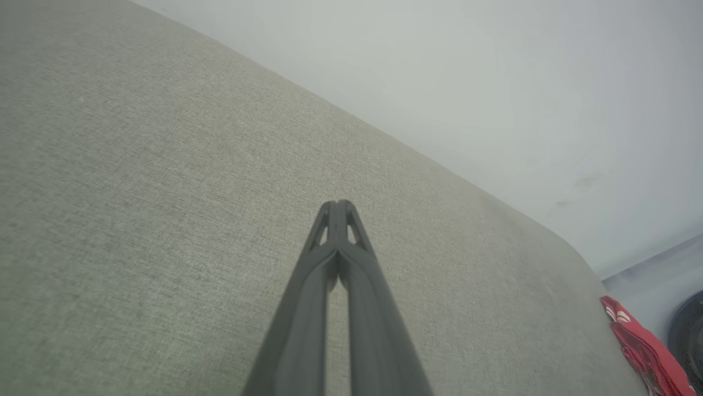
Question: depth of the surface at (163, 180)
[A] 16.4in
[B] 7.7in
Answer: B

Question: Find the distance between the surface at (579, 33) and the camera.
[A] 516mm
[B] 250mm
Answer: A

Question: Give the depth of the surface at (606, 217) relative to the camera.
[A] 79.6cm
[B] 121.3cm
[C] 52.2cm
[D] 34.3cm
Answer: A

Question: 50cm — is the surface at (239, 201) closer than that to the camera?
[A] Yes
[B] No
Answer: A

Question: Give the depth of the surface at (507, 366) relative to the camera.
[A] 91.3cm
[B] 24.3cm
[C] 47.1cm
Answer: B

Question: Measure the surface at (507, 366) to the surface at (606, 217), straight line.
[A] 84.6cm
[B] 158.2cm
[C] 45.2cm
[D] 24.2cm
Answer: A

